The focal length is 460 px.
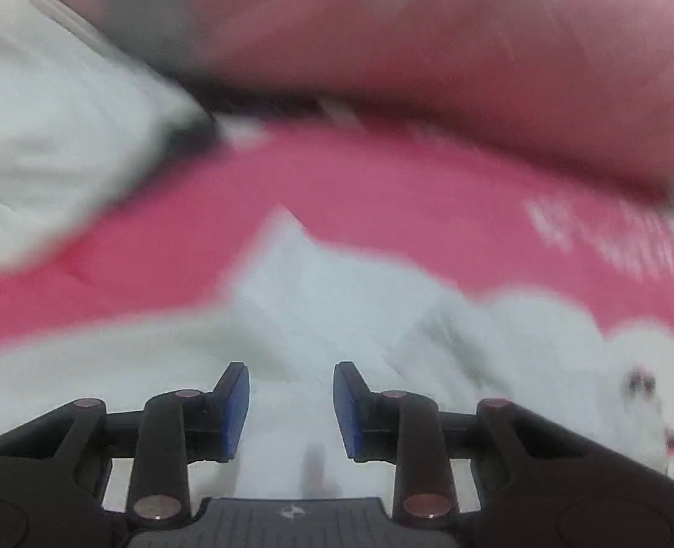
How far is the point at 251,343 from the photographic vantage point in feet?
0.765

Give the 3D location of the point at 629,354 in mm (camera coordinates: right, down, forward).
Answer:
(203, 56, 270)

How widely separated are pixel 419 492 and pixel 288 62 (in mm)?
397

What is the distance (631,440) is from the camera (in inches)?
7.86

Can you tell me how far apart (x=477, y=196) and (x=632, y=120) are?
0.179 metres

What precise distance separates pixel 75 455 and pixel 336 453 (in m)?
0.150

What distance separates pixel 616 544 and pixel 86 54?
47.3cm

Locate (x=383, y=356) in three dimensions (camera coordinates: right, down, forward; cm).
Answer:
(2.5, 4.3, 24.2)

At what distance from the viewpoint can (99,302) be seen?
0.248 m

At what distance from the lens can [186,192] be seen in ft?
1.108

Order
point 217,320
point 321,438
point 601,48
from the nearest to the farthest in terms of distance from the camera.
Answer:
point 321,438 < point 217,320 < point 601,48

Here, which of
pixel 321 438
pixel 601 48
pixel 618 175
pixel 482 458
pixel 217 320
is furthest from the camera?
pixel 618 175

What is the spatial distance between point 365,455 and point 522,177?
0.370 m

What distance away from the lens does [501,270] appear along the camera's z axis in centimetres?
31.3

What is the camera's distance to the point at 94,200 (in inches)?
11.80

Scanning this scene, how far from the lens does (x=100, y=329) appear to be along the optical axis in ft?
0.707

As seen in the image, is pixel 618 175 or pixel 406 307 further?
pixel 618 175

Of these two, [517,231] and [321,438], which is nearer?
[321,438]

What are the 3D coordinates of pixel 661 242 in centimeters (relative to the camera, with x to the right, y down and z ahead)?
(32.7, -2.9, 38.0)

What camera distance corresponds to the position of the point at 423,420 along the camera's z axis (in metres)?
0.086

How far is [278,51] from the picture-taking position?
14.77 inches

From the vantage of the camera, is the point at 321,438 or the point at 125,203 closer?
the point at 321,438

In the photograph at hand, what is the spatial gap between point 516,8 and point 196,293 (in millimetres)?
314
